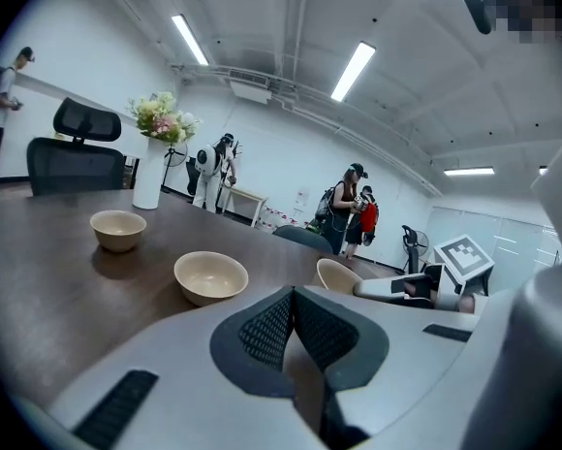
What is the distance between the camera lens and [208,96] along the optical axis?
274.9 cm

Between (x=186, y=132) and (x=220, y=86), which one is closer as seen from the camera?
(x=186, y=132)

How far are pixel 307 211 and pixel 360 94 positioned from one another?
2.93m

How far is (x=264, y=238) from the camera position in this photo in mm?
601

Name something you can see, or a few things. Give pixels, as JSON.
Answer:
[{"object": "small bowl", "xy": [118, 230]}]

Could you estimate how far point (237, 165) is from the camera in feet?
10.32

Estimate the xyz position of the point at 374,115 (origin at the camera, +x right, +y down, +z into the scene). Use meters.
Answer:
(2.271, -2.658, 2.631)

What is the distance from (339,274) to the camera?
0.22 metres

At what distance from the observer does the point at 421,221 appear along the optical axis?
3.41m

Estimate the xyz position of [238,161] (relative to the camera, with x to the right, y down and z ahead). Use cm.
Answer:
(-98.1, -144.7, 313.1)

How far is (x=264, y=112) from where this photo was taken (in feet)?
9.60

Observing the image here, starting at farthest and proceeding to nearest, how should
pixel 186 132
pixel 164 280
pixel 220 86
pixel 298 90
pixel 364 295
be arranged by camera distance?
pixel 220 86 > pixel 298 90 > pixel 186 132 > pixel 164 280 > pixel 364 295

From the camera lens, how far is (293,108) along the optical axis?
2507 millimetres

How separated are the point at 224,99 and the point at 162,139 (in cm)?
388.0

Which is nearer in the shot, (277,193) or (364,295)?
(364,295)

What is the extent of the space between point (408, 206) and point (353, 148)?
233.3cm

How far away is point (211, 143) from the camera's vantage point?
3.00 meters

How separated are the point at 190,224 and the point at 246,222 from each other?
2811 mm
